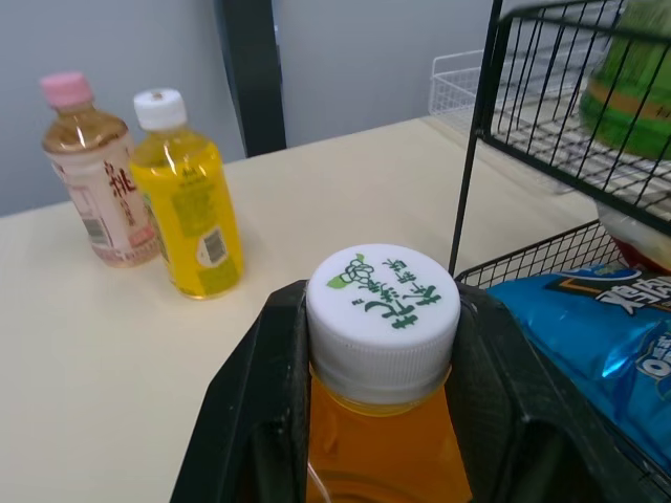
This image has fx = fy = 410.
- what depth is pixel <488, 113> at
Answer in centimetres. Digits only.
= 19.3
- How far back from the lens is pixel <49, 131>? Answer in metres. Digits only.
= 0.304
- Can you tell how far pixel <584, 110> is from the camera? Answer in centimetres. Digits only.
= 19.5
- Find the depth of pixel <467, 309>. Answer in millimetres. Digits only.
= 78
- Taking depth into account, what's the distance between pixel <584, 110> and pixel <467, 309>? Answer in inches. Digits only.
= 6.7
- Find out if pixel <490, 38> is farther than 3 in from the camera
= yes
